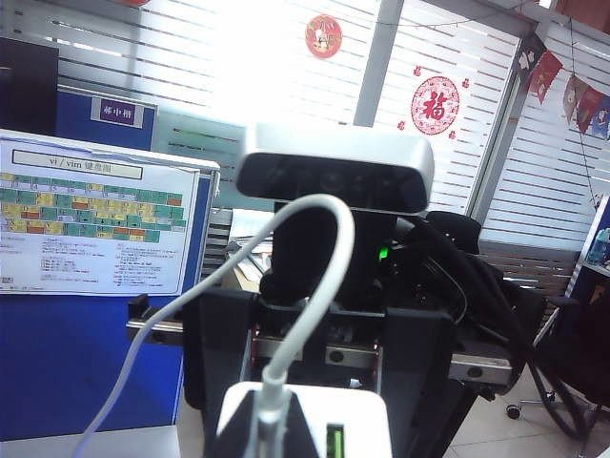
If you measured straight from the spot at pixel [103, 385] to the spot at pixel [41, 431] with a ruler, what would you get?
Just about 108 millimeters.

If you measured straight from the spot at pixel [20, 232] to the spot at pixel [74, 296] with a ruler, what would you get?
Just about 107 millimeters.

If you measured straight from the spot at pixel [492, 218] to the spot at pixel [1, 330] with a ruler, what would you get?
Just about 2162 millimeters.

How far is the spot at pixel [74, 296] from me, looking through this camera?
Its depth is about 587 millimeters.

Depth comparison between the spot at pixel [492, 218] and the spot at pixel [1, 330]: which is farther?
I'd go with the spot at pixel [492, 218].

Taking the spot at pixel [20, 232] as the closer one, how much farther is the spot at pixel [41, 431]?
About 83 millimeters.

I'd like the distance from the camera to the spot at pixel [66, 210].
Maybe 548 millimeters.

